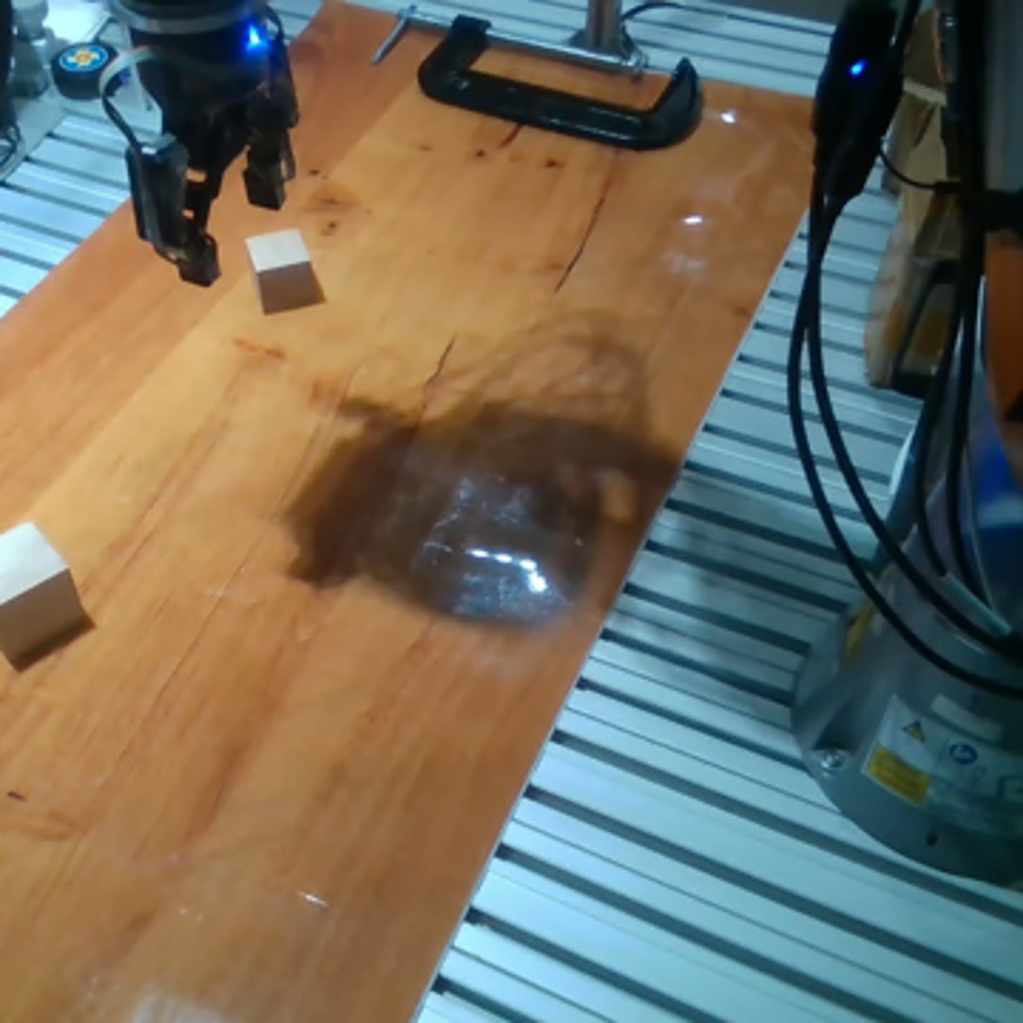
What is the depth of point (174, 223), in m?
0.754
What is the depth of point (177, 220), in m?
0.755
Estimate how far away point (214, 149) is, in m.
0.763
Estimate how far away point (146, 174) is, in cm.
73.8
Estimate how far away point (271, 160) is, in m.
0.840
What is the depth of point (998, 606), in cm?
66.3
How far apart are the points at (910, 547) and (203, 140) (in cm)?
45.7
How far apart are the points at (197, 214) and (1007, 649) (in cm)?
50.6
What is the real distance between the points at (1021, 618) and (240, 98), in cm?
50.1
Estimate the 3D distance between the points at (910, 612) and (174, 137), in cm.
48.5
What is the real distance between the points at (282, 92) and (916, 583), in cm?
47.6
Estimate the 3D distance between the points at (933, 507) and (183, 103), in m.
0.466
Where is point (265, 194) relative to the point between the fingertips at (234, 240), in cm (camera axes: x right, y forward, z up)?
1.8, 1.9, 3.4
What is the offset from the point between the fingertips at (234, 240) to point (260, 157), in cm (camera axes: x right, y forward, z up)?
1.7, -0.1, 5.3
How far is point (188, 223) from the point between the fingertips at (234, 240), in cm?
7.2
